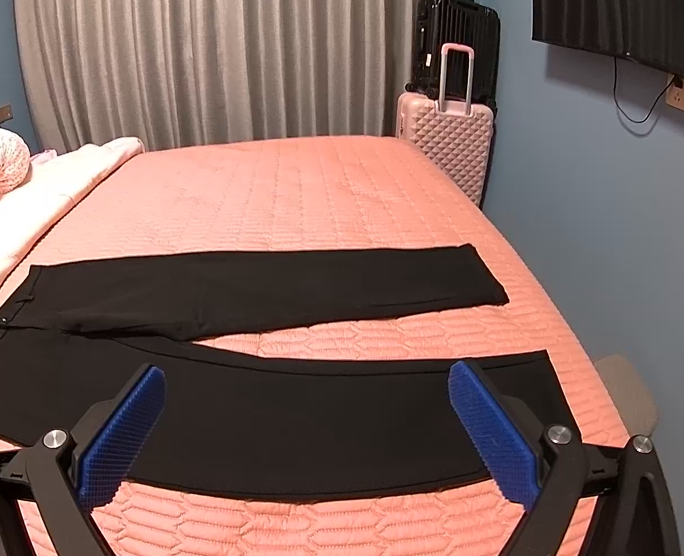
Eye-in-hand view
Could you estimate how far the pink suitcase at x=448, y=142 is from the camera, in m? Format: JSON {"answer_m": 1.255}
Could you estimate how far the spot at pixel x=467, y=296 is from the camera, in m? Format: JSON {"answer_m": 0.501}
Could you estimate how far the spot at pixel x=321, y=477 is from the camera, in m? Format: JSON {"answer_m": 0.290}
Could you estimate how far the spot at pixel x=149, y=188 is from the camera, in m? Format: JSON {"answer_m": 0.828}
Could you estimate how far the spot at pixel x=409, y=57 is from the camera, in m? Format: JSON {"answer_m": 1.280}
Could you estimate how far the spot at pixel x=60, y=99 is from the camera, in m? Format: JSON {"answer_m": 1.214}
